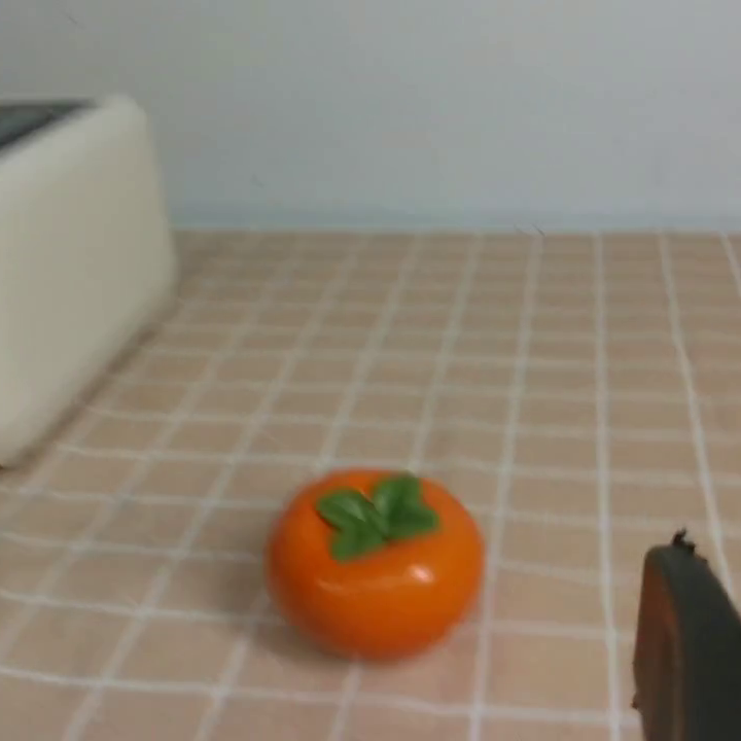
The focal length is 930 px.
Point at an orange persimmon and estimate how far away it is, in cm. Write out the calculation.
Pixel: (376, 561)
Endpoints: (263, 565), (484, 565)
Apparent size = 484 - 263 = 221 px
Physical size ~ 8.3 cm
Depth = focal length * physical size / apparent size = 930 * 8.3 / 221 = 34.9 cm
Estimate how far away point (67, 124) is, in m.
0.527
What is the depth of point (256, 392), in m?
0.562
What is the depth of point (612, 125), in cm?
71.1
